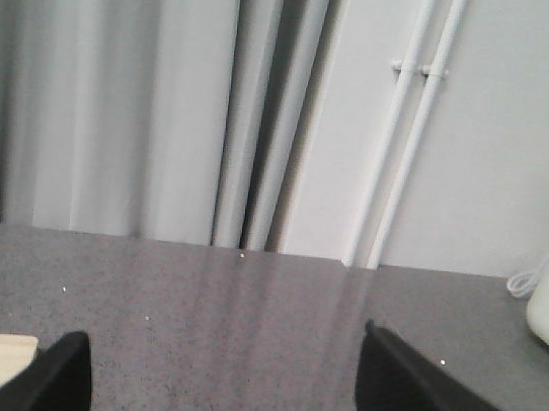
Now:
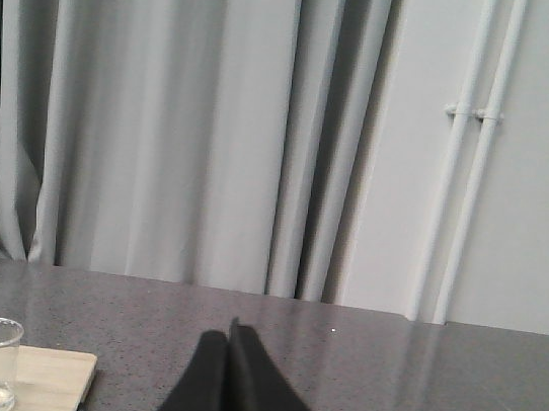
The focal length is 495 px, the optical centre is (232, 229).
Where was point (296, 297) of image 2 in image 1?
[241, 245]
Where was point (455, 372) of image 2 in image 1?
[379, 323]
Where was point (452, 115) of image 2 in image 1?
[397, 71]
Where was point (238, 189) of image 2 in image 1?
[182, 143]
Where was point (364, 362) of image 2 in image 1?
[297, 319]
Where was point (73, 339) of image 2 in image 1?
[15, 314]
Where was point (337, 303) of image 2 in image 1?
[280, 251]
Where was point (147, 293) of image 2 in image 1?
[92, 251]
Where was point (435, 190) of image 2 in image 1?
[376, 143]
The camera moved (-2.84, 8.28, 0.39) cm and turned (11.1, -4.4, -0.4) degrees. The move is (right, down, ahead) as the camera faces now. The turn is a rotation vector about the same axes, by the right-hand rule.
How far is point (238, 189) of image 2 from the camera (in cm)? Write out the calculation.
Match in image 1: (182, 143)
Lens distortion: small
With the camera's turn undone = (182, 143) rotated by (-11.1, 4.4, 0.4) degrees = (221, 240)
Shift in y = 240 - 189 = 51 px
Pixels from centre = 240 - 229 = 11 px
Depth = (focal length · move down - pixels from centre · move ahead) / shift = (495 · 8.28 - 11 · 0.39) / 51 = (4098.6 - 4.29) / 51 = 4094.31 / 51 = 80.3 cm
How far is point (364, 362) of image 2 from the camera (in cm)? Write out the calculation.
Match in image 1: (297, 319)
Lens distortion: small
With the camera's turn undone = (297, 319) rotated by (-11.1, 4.4, 0.4) degrees = (340, 426)
Shift in y = 426 - 362 = 64 px
Pixels from centre = 426 - 229 = 197 px
Depth = (focal length · move down - pixels from centre · move ahead) / shift = (495 · 8.28 - 197 · 0.39) / 64 = (4098.6 - 76.83) / 64 = 4021.77 / 64 = 62.8 cm
